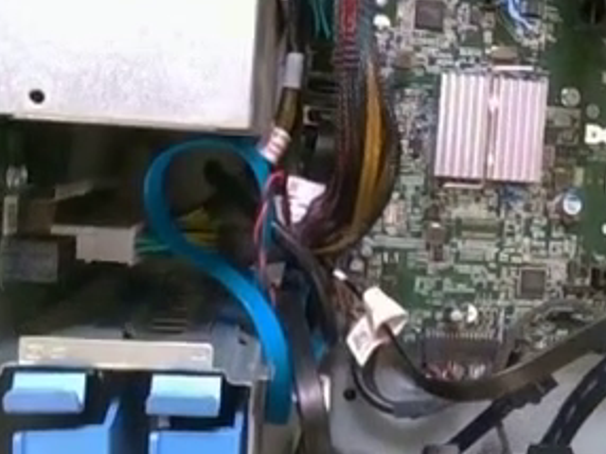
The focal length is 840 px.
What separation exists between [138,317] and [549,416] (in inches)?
7.49

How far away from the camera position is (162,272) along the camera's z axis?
274mm

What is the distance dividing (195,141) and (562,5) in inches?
6.61

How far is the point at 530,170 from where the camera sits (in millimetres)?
327

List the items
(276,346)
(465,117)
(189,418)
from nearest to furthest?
(189,418), (276,346), (465,117)

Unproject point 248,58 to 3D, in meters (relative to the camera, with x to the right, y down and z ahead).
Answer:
(-0.011, -0.037, 0.187)

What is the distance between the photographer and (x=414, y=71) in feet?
1.079

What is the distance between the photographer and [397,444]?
13.95 inches

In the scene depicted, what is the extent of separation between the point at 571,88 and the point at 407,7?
0.243 ft

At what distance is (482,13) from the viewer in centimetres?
32.6

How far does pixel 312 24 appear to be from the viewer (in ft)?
1.033

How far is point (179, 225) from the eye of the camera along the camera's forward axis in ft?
0.879

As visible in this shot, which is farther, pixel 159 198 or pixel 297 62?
pixel 297 62

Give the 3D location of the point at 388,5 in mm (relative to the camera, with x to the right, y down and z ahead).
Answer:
(34, -87, 326)

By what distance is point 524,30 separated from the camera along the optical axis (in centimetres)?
32.7

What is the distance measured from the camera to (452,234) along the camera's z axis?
0.336 metres

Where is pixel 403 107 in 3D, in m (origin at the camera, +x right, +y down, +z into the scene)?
(0.040, -0.047, 0.330)

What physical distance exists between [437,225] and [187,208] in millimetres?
111

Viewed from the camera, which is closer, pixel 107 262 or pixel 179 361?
pixel 179 361

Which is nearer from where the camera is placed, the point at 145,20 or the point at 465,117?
the point at 145,20

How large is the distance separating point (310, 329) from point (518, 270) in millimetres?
115

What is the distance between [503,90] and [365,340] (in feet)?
0.412

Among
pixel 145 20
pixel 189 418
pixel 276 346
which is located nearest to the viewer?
pixel 145 20
